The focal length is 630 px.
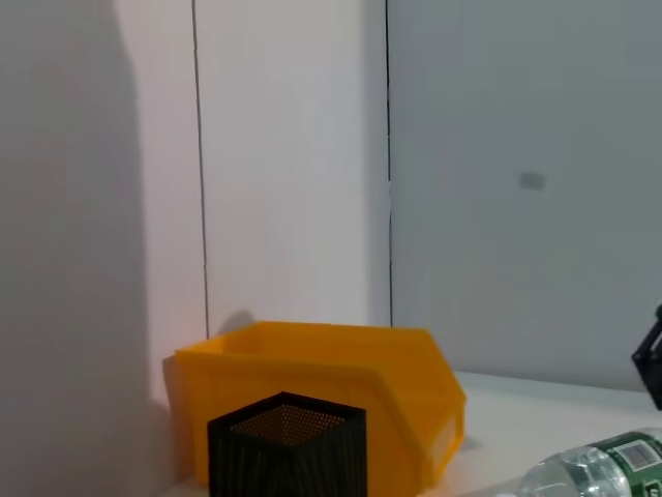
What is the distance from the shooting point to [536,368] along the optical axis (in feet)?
2.758

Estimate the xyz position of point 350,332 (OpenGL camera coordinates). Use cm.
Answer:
(2.5, -7.8, -60.2)

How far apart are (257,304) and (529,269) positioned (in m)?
0.388

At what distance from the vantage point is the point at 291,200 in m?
0.700

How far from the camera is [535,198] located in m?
0.825

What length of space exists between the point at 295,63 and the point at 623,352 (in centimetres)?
53.2

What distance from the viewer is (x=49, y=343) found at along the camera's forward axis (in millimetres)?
445

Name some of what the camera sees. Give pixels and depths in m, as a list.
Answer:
- bottle (590,471): 0.436 m
- bin (331,384): 0.474 m
- pen holder (291,446): 0.345 m

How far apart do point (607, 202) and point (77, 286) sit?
2.057ft

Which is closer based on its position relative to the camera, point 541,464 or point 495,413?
point 541,464

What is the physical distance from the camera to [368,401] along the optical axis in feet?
1.519

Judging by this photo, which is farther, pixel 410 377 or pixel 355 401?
pixel 410 377

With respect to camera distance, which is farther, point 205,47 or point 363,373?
point 205,47

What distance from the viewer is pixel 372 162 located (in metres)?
0.872

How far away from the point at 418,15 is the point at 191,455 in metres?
0.648

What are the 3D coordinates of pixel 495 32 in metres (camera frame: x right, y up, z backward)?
(0.225, 0.286, -0.833)

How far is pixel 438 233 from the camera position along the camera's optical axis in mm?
891

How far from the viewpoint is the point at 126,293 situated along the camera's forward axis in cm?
50.3
